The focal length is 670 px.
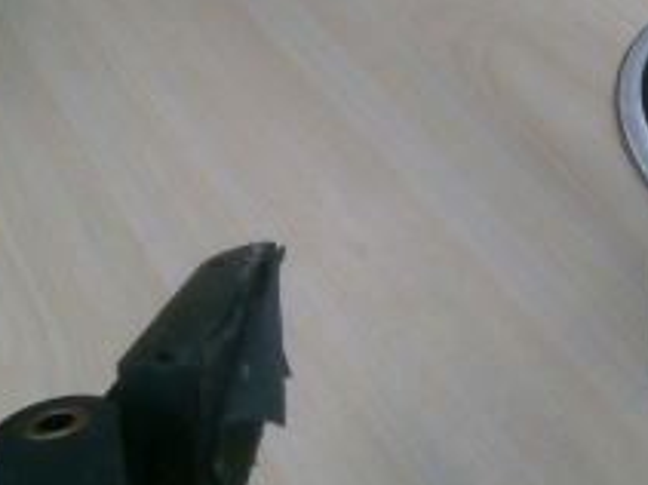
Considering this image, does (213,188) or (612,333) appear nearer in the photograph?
(612,333)

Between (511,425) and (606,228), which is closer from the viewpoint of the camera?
(511,425)

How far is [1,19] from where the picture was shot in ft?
0.932

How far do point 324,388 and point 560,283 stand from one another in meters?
0.076

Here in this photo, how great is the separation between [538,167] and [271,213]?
0.089 m

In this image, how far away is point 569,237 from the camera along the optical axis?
0.200 meters

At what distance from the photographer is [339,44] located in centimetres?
25.6

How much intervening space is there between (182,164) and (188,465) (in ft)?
0.566

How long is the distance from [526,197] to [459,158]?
2.7 centimetres

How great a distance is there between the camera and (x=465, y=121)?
22.9 centimetres

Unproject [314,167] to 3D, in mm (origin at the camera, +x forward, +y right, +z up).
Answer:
(226, -2, 25)

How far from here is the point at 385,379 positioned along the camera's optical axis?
7.25 inches

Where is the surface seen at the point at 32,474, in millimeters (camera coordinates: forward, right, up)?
(62, -25, -20)

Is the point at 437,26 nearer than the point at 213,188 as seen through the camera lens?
No

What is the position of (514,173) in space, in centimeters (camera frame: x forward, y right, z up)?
(21.5, 6.3, 2.3)

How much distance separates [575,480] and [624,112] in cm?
12.4

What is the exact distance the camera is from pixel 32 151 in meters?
0.244

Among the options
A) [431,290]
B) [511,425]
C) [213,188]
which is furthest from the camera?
[213,188]

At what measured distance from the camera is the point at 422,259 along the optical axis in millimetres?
203

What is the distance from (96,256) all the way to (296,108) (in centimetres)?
8.3

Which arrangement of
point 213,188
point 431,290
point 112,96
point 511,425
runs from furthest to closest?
point 112,96
point 213,188
point 431,290
point 511,425

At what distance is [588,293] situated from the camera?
7.47 inches

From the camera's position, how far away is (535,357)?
0.595 feet
